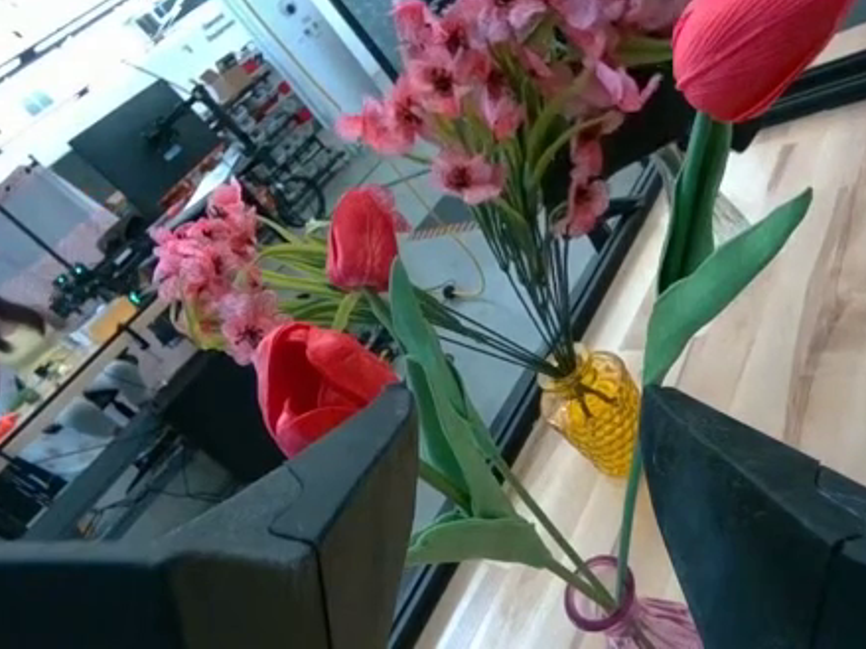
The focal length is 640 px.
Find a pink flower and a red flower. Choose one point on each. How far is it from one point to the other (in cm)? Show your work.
Pink flower: at (470, 176), depth: about 28.9 cm
Red flower: at (369, 221), depth: about 27.1 cm
Gap across the image: about 4.8 cm
Depth gap = 28.9 - 27.1 = 1.8 cm
Distance = sqrt(gap across the image^2 + depth gap^2) = sqrt(4.8^2 + 1.8^2) = 5.1 cm
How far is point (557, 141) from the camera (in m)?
0.287
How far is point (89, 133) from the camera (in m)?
2.682
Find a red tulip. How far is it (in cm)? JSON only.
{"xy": [758, 24], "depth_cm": 14.1}
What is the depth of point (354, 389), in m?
0.135
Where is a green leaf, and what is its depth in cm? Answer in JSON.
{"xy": [697, 296], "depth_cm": 18.7}
